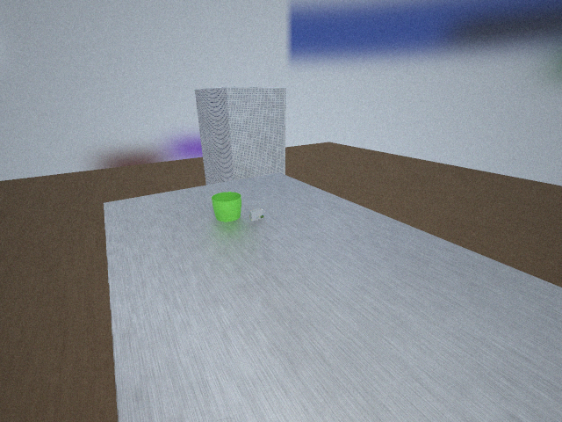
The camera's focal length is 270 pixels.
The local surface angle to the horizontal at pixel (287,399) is 0°.
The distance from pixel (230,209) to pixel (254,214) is 9cm.
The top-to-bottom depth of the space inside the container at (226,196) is 8cm.
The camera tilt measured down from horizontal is 23°.
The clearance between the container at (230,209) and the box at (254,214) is 4cm.
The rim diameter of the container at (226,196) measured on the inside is 11cm.
